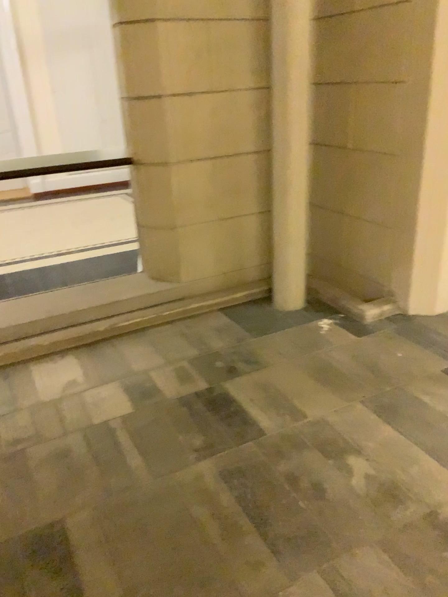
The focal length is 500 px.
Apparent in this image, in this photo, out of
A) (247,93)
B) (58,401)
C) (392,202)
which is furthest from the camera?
(247,93)

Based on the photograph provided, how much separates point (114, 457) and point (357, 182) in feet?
7.41

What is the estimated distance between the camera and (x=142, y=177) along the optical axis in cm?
321

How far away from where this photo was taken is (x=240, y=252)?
3529 mm

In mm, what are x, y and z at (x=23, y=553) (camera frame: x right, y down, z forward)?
(-647, 845, 1609)

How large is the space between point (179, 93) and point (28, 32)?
919 mm

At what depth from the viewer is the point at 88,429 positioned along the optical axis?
218cm

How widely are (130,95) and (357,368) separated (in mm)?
2059

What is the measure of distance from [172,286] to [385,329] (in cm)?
140

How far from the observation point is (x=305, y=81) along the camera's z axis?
275 centimetres

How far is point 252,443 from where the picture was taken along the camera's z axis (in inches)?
80.2

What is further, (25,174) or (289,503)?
(25,174)

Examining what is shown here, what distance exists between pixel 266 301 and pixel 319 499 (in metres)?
1.76

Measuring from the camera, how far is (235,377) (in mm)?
2498

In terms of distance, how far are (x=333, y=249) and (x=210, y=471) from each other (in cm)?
215

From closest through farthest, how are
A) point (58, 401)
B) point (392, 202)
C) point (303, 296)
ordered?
point (58, 401) → point (392, 202) → point (303, 296)

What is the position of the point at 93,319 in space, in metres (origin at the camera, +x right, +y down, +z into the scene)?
(-0.79, 0.17, 3.04)

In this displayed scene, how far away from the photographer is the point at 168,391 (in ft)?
7.96

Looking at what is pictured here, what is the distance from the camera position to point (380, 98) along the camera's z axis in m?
2.89

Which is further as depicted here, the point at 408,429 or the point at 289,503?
the point at 408,429

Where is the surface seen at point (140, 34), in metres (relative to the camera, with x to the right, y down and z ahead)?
(-0.48, -1.48, 2.85)

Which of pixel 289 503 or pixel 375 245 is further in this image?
pixel 375 245

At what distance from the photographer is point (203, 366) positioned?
103 inches
